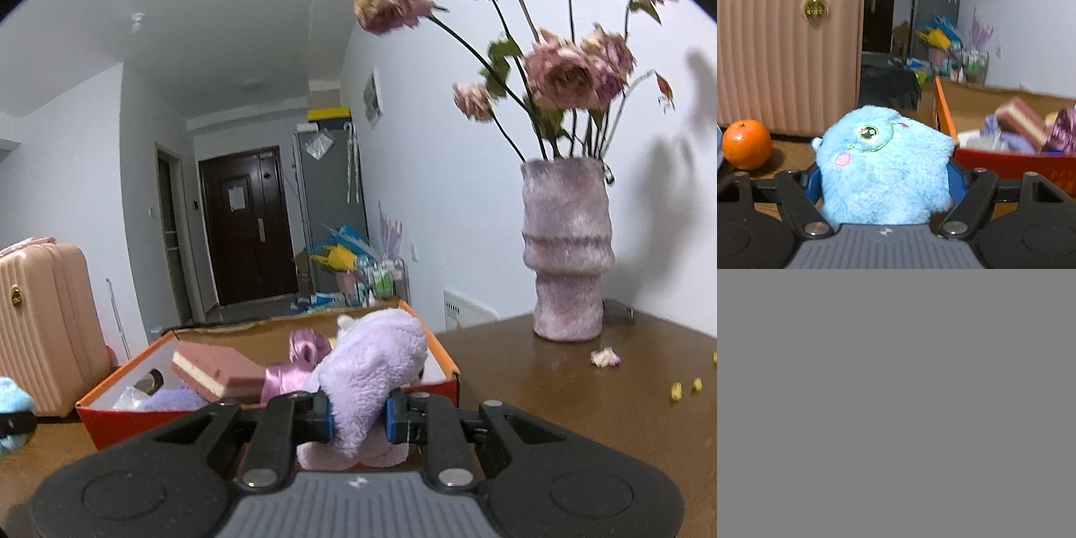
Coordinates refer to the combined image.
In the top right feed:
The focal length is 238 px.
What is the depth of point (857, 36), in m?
0.28
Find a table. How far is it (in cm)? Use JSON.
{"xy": [787, 153], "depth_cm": 28.4}
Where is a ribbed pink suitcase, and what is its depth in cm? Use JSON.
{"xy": [768, 45], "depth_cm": 25.2}
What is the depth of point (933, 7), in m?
2.65
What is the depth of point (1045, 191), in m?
0.08
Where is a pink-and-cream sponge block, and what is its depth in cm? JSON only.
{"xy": [1019, 122], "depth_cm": 26.1}
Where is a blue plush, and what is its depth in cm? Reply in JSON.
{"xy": [884, 162], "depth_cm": 11.7}
